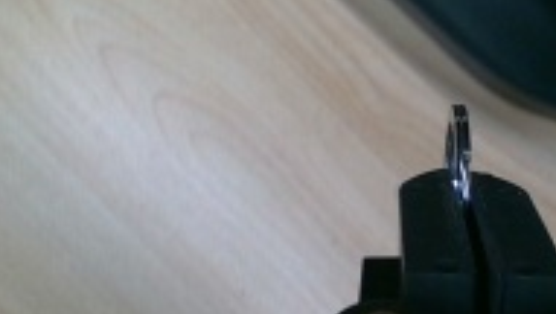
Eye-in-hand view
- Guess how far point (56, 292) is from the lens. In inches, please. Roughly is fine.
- Around 11 in.
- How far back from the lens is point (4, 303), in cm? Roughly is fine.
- Maybe 28 cm.
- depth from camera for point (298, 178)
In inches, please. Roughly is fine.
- That's 10 in.
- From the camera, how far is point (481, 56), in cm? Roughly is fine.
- That's 24 cm.
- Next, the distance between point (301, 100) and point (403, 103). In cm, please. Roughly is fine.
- They're about 4 cm apart.
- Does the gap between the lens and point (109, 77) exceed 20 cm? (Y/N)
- Y.
